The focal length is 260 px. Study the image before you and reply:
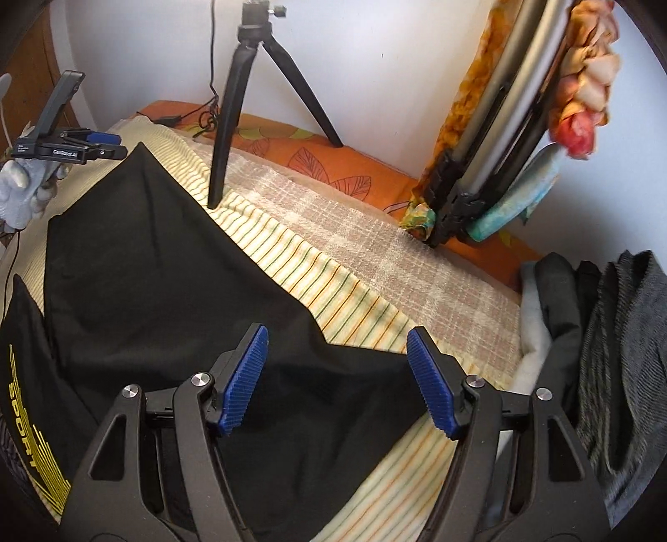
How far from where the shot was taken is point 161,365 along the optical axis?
143 mm

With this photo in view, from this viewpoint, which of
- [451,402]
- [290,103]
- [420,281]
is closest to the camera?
[451,402]

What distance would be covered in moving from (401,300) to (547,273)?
15.1 cm

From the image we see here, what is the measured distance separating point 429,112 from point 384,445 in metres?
0.284

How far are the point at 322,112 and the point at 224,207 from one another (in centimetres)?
14.9

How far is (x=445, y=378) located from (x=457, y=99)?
220 millimetres

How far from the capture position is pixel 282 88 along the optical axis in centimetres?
26.1

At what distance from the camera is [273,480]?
119 millimetres

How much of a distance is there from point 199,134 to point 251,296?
0.839ft

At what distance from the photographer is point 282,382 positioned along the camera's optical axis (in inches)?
5.93

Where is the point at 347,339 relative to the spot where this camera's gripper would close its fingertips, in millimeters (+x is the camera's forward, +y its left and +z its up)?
(47, -8, -13)

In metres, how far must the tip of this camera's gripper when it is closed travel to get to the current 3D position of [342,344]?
0.047

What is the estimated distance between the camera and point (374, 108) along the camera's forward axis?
9.12 inches

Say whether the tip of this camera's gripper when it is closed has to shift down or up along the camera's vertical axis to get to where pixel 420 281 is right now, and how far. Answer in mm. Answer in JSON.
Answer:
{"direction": "up", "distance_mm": 26}

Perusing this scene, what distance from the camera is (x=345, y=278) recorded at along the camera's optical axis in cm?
19.8

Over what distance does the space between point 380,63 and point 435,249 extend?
7.53 inches

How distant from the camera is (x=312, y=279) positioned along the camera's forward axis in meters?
0.196

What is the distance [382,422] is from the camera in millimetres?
145

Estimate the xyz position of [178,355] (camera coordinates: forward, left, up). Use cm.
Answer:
(15.2, 11.1, -6.2)

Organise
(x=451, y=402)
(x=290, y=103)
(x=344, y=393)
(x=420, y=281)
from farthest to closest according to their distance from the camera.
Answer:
1. (x=290, y=103)
2. (x=420, y=281)
3. (x=344, y=393)
4. (x=451, y=402)

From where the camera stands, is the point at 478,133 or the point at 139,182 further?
the point at 139,182

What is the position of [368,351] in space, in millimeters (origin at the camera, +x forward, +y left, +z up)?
(164, -23, -55)

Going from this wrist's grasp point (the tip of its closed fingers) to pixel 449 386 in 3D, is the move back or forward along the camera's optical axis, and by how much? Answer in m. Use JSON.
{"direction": "back", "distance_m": 0.058}

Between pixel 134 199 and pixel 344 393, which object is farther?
pixel 134 199

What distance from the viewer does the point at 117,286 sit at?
17.2 cm

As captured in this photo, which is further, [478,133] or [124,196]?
[124,196]

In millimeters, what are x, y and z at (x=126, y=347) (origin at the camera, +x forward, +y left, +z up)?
(146, 164, -62)
